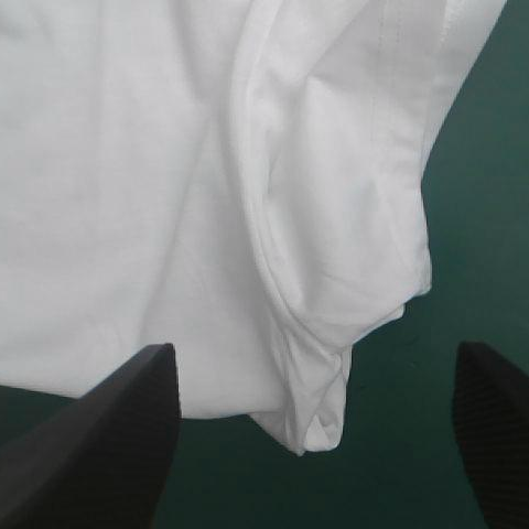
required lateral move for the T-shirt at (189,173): Left.
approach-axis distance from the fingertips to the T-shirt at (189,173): 135 millimeters.
